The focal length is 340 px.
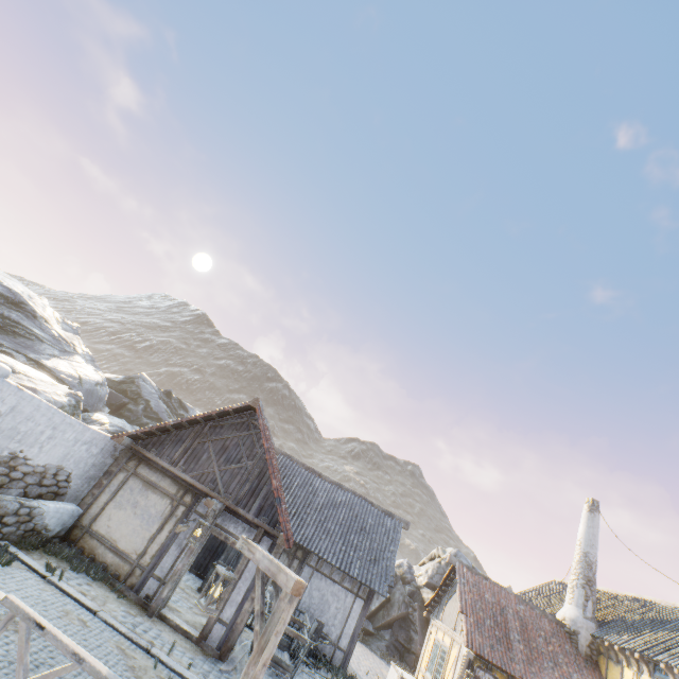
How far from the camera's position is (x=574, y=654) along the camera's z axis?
1514cm

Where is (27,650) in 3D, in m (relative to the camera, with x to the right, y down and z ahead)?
(-3.77, 3.76, 4.10)

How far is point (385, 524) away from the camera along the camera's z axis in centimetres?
1625

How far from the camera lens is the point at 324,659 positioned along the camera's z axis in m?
12.6

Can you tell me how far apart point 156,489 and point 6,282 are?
19.8m

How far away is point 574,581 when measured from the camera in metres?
17.0

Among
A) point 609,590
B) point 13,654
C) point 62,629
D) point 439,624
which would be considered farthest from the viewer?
point 609,590

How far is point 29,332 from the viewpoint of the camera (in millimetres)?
19156

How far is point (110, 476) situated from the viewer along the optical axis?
10.4 m

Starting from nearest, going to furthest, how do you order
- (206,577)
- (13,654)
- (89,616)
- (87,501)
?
(13,654) < (89,616) < (87,501) < (206,577)

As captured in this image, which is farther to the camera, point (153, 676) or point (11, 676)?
point (153, 676)

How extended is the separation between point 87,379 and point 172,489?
47.0ft

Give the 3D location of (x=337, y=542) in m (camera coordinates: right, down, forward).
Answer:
(-0.07, 8.68, 14.51)

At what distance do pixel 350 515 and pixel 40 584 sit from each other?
11.5 metres

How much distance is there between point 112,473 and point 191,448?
7.87 feet

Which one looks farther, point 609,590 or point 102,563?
point 609,590

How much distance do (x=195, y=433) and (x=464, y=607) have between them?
13816 mm

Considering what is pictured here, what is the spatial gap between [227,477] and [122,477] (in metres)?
3.20

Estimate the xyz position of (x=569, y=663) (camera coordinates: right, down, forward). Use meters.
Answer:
(9.89, 13.96, 14.62)

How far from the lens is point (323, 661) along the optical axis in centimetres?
1209

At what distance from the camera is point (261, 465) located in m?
10.7

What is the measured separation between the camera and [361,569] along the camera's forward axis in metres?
13.9

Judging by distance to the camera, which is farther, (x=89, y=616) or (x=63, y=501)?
(x=63, y=501)
